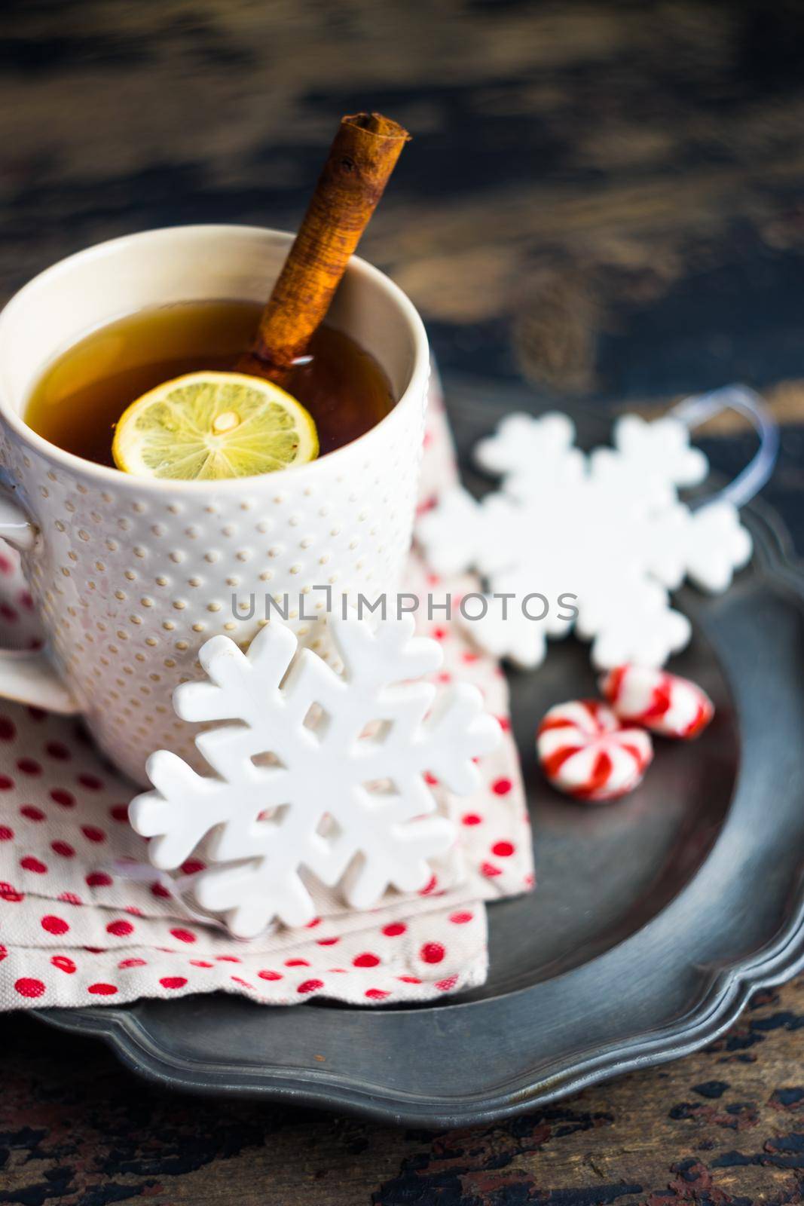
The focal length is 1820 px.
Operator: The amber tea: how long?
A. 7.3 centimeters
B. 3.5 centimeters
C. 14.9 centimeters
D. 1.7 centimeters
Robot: A.
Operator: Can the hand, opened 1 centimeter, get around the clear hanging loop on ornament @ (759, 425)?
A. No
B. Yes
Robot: A.
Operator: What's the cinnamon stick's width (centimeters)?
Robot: 1.1 centimeters
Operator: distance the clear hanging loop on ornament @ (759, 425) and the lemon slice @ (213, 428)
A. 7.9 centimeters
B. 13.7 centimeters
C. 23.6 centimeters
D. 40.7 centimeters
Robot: C.
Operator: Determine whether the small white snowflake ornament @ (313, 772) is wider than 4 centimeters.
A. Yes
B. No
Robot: A.
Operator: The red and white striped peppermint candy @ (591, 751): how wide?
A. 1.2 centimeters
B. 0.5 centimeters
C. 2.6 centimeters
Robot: C.
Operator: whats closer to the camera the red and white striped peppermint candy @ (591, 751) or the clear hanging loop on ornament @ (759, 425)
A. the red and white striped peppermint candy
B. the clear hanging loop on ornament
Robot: A.
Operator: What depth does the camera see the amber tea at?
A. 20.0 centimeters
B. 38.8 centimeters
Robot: B.
